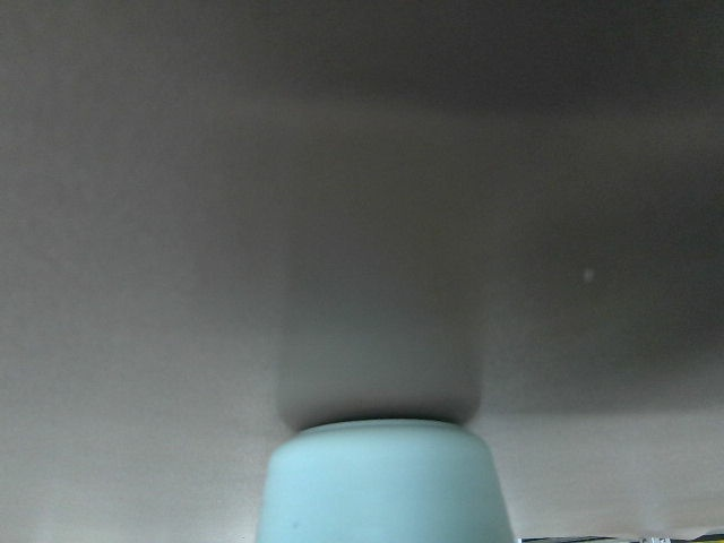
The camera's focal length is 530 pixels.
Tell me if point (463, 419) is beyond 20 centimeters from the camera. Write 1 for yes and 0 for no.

0

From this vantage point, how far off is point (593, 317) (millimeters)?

81 millimeters

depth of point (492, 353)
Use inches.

3.7 inches

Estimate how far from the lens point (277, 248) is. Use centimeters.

6.1 centimeters

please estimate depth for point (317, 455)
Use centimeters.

10.8 centimeters

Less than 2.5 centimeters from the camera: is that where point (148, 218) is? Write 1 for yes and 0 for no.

0

